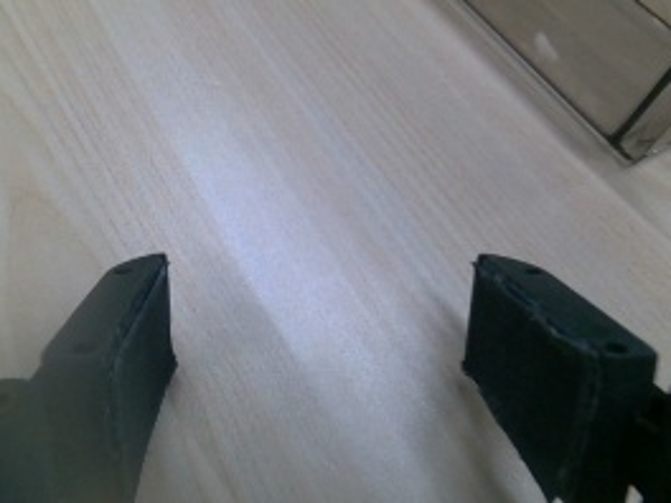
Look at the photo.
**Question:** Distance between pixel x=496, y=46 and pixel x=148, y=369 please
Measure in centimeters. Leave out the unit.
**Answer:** 12.2

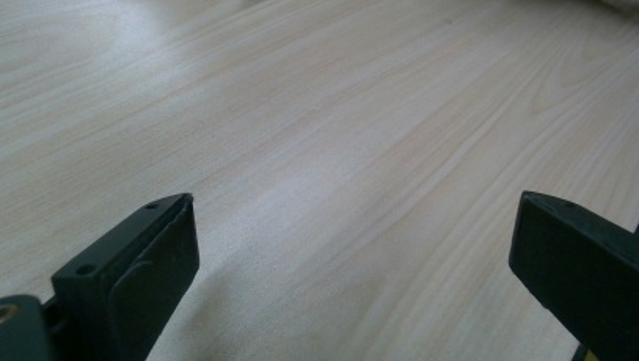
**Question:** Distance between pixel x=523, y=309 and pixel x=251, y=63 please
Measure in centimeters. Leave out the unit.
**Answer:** 16.5

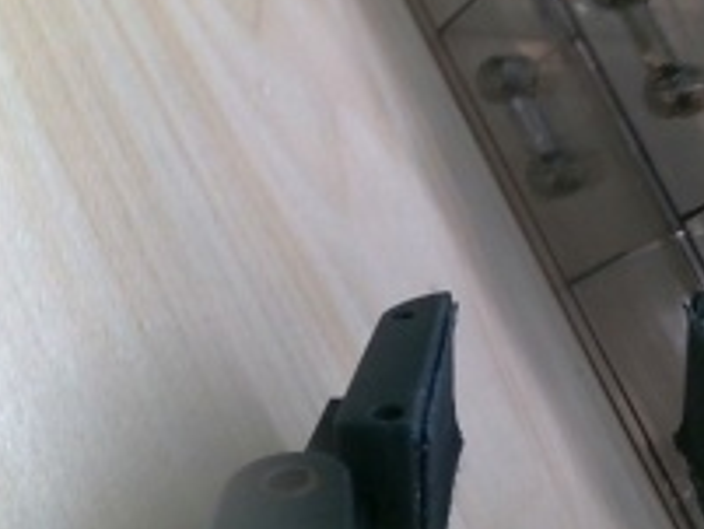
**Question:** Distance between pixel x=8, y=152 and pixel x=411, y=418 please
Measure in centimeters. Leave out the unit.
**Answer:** 7.9

